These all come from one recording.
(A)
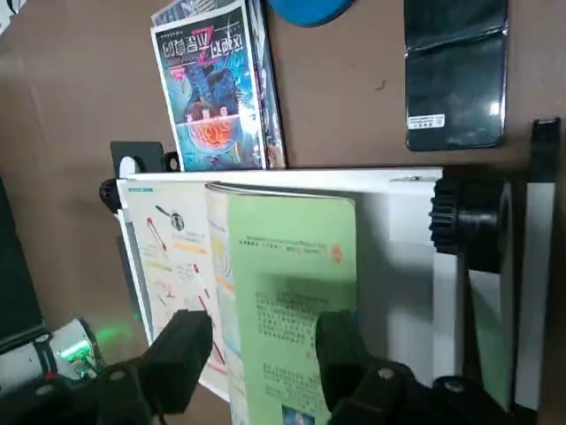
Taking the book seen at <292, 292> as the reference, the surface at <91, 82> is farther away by 49.7 centimetres.
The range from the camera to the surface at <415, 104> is 29.1 centimetres.
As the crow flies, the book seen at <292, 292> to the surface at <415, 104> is 19.4 centimetres.
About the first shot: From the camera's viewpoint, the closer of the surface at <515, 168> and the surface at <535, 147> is the surface at <535, 147>.
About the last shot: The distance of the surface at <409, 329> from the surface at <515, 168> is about 15.2 centimetres.
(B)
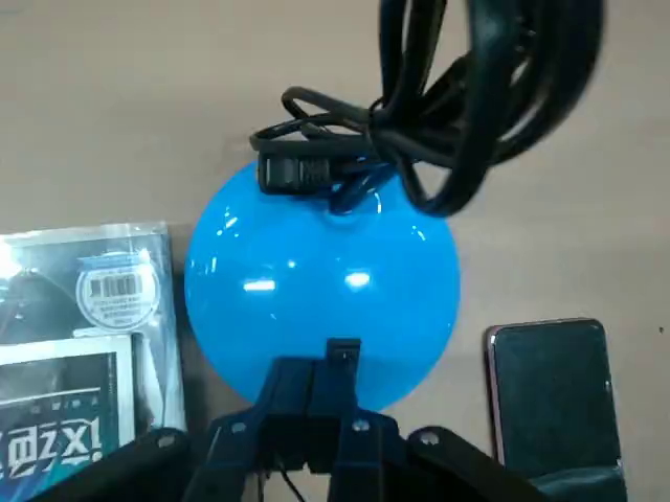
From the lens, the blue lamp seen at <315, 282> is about 19.8 centimetres away.
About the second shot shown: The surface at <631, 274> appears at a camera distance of 24.8 centimetres.
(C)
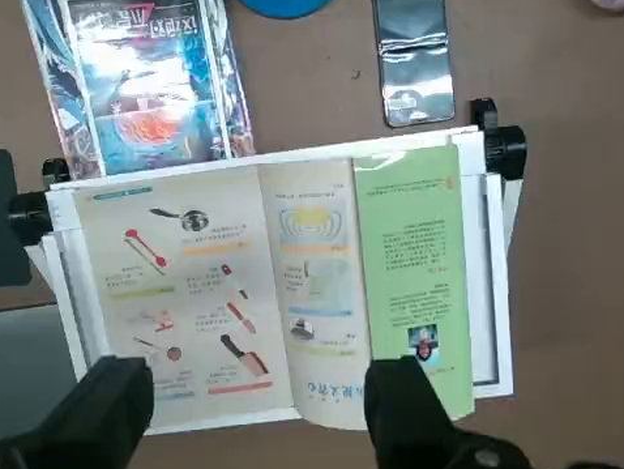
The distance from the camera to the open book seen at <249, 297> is 46.9 centimetres.
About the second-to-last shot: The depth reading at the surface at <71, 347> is 17.0 centimetres.
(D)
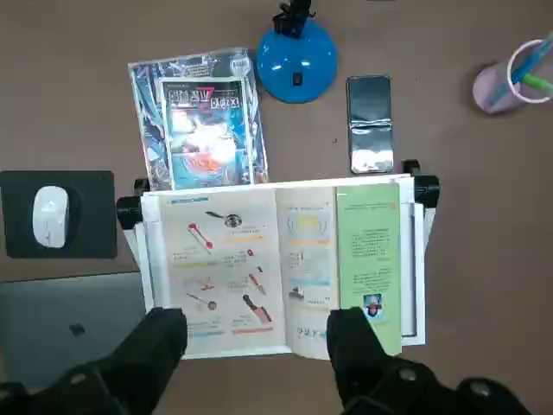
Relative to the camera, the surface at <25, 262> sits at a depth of 62.1 centimetres.
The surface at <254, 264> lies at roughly 48.9 centimetres from the camera.
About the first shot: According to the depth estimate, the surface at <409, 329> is 21.9 centimetres from the camera.
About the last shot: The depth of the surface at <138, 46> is 57.5 centimetres.
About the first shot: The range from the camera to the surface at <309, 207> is 19.4 centimetres.
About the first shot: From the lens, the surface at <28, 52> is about 91.5 centimetres away.
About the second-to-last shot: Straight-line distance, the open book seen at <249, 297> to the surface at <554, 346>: 39.0 centimetres.
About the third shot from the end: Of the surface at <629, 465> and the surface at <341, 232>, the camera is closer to the surface at <341, 232>.
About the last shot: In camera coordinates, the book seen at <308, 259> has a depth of 45.6 centimetres.
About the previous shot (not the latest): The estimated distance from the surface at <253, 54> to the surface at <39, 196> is 26.2 centimetres.
